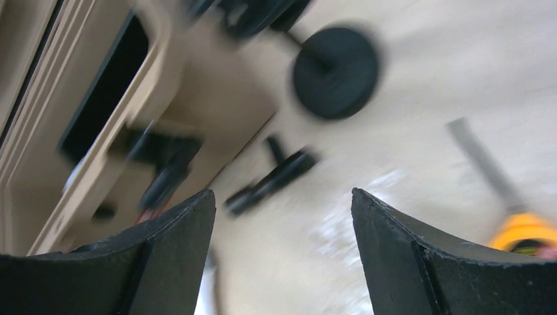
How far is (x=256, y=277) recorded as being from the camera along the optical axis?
1.131 feet

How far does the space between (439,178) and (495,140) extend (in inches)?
1.99

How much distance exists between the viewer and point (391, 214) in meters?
0.10

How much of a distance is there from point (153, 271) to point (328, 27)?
0.31 m

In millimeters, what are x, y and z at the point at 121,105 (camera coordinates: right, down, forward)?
(-130, -44, 225)

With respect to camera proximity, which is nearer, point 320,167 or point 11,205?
point 320,167

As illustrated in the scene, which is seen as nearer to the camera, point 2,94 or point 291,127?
point 291,127

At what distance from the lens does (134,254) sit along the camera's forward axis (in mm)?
74

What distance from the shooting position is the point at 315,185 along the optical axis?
315 millimetres

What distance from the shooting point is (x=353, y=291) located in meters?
0.28

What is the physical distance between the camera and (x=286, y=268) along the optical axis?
0.32m

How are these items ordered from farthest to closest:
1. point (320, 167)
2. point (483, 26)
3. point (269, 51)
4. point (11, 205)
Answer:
point (11, 205) → point (269, 51) → point (320, 167) → point (483, 26)

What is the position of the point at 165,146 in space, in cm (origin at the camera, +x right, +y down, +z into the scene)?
(-10.7, -1.3, 25.6)

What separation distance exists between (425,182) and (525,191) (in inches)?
2.71

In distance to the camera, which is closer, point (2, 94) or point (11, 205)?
point (2, 94)

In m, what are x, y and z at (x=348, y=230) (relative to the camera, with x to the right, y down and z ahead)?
(0.065, 0.069, 0.286)

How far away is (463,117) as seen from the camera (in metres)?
0.24

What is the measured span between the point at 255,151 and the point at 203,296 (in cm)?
21.5

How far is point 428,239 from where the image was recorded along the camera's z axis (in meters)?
0.08

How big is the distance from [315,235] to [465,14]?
253 mm

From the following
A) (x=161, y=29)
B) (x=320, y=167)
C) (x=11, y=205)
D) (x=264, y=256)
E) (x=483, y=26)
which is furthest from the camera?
(x=11, y=205)

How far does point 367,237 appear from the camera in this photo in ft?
0.40

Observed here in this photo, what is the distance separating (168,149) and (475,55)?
28.2cm
